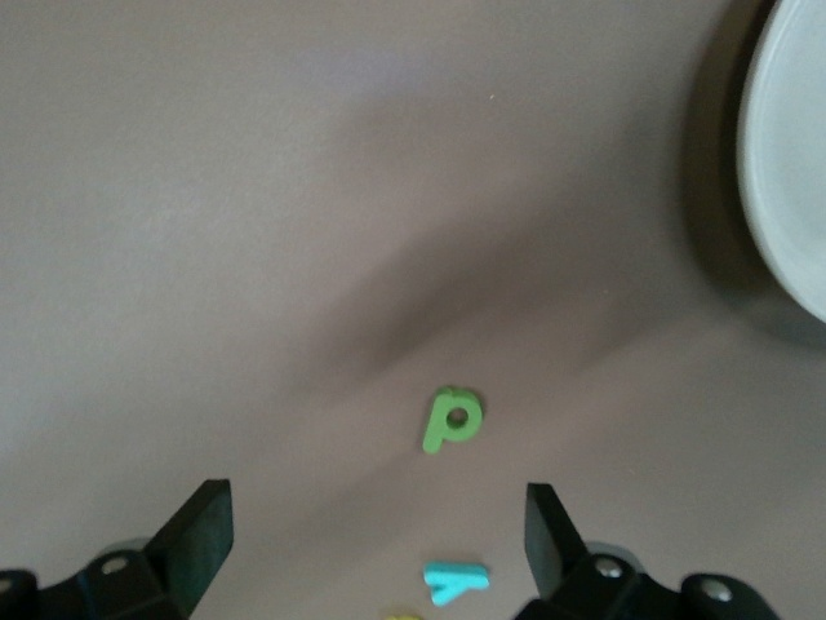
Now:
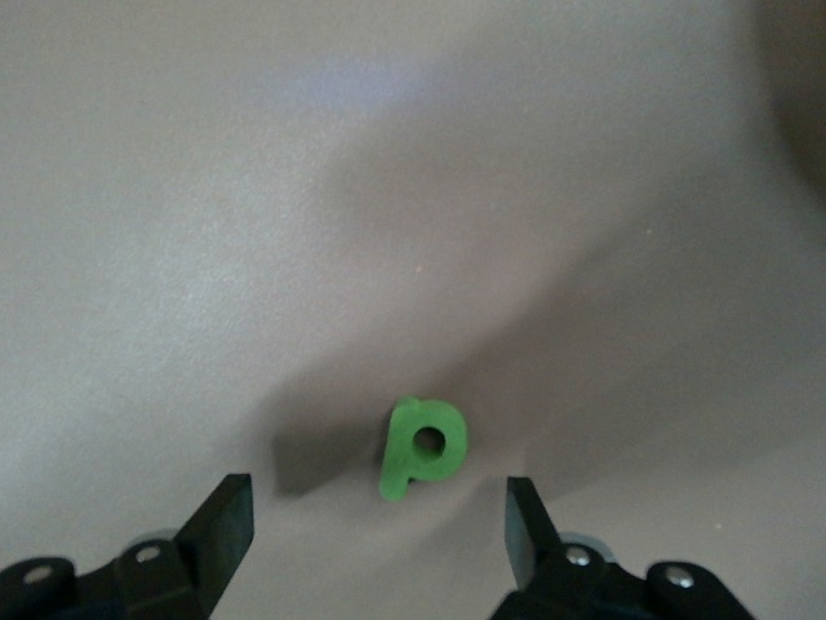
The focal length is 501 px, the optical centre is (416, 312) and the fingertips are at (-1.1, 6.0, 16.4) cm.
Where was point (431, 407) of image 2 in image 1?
[459, 395]
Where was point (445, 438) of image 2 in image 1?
[468, 414]
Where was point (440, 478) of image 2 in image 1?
[465, 439]
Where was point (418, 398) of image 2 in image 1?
[449, 388]
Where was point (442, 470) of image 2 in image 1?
[466, 434]
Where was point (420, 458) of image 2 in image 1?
[451, 427]
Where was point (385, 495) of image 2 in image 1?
[426, 450]
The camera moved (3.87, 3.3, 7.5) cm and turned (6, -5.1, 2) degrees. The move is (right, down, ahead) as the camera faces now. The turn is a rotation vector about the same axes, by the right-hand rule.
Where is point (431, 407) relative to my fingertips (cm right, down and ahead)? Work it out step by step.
Match in image 1: (459, 395)
Lens distortion: small
With the camera's turn undone = (459, 395) rotated by (-6, 5.1, -2) degrees = (510, 449)
Disparity in x = 510 - 431 = 79 px
Pixels from centre = 510 - 416 = 94 px
Depth = (focal length × move right - pixels from centre × move ahead) / disparity = (501 × 3.87 - 94 × 7.5) / 79 = (1938.87 - 705) / 79 = 1233.87 / 79 = 15.6 cm
Right of the camera = (x - centre x) × depth / focal length = (431 - 416) × 15.6 / 501 = 0.5 cm
Down from the camera = (y - centre y) × depth / focal length = (407 - 312) × 15.6 / 501 = 3.0 cm
Offset = (right, down, depth) - fingertips = (0.5, 3.0, 15.6) - (-1.1, 6.0, 16.4) = (1.6, -3.0, -0.8) cm
Would closing now pinch that exact spot? no
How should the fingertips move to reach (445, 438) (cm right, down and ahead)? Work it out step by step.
Match in image 1: (468, 414)
Lens distortion: small
With the camera's turn undone = (468, 414) rotated by (-6, 5.1, -2) degrees = (520, 469)
Disparity in x = 520 - 445 = 75 px
Pixels from centre = 520 - 416 = 104 px
Depth = (focal length × move right - pixels from centre × move ahead) / disparity = (501 × 3.87 - 104 × 7.5) / 75 = (1938.87 - 780) / 75 = 1158.87 / 75 = 15.5 cm
Right of the camera = (x - centre x) × depth / focal length = (445 - 416) × 15.5 / 501 = 0.9 cm
Down from the camera = (y - centre y) × depth / focal length = (438 - 312) × 15.5 / 501 = 3.9 cm
Offset = (right, down, depth) - fingertips = (0.9, 3.9, 15.5) - (-1.1, 6.0, 16.4) = (2.0, -2.1, -0.9) cm
Would closing now pinch that exact spot? no
